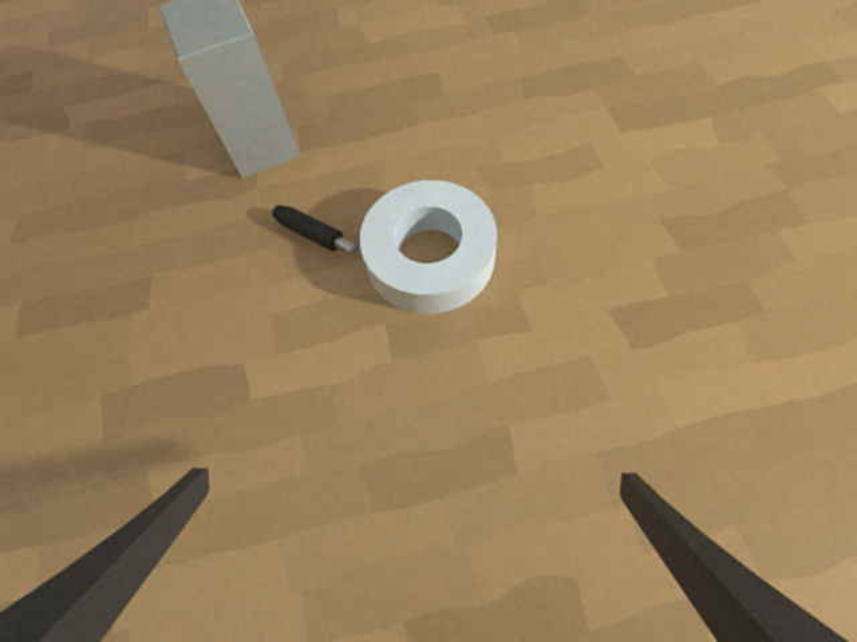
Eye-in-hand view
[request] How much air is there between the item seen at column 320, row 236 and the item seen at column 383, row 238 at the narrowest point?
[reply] 4 millimetres
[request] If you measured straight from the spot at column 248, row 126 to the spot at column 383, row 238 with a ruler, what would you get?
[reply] 93 millimetres
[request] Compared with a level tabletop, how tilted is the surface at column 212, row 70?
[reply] 90°
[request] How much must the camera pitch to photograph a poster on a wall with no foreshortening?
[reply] 64°
